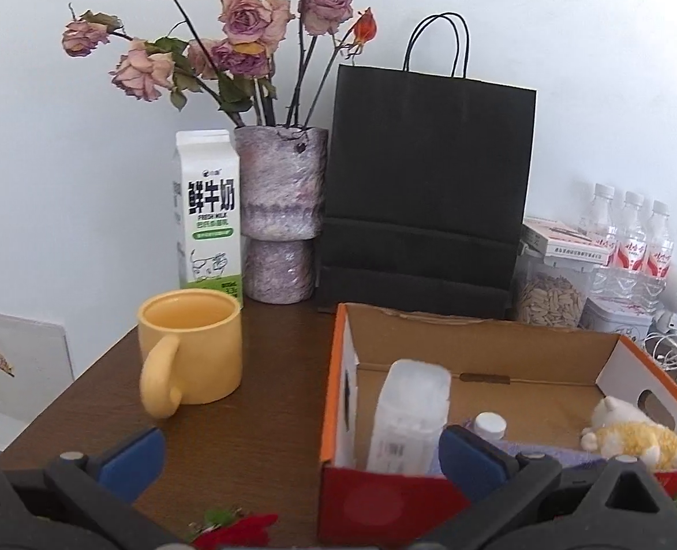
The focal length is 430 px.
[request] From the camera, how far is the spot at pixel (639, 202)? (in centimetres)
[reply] 56.0
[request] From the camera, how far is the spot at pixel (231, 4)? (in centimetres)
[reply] 38.0
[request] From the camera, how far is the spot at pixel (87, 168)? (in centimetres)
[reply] 67.2
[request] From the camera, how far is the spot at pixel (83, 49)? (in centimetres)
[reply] 44.0
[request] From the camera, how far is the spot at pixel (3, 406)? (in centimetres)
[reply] 89.1
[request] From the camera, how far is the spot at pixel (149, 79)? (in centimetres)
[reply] 40.5
